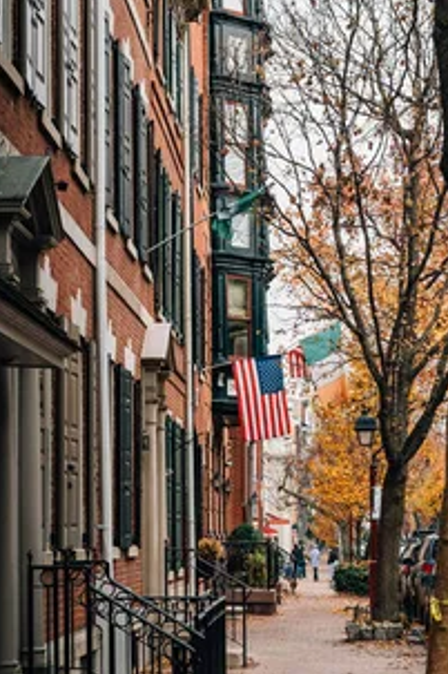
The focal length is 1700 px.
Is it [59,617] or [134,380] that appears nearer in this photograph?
[59,617]

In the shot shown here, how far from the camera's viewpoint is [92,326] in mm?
16974

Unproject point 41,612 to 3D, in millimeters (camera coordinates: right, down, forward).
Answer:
(-1417, 2132, 13118)

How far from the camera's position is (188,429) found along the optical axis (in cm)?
2790

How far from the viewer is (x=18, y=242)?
12782mm

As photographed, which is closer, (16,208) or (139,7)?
(16,208)

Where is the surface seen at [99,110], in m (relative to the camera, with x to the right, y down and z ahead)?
(-1.24, -2.24, 17.04)

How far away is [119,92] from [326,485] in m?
41.1

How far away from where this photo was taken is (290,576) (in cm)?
5826

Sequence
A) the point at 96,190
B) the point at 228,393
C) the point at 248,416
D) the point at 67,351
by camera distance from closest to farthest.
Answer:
the point at 67,351, the point at 96,190, the point at 248,416, the point at 228,393

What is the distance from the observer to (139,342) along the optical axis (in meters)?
21.3

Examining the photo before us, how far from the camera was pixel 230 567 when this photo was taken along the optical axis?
120 ft

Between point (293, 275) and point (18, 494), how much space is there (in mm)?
20967

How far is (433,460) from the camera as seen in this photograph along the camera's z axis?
64.9 metres

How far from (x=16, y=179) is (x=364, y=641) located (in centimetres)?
1875

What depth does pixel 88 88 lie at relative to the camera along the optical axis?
1715cm

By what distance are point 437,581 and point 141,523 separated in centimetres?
580

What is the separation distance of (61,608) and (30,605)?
81.4 inches

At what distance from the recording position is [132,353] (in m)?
20.4

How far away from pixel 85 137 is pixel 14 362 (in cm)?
601

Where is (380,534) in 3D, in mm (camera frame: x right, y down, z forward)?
(2789, 3523, 30294)

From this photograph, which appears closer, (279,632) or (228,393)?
(279,632)

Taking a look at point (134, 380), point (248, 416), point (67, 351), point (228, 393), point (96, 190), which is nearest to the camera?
point (67, 351)
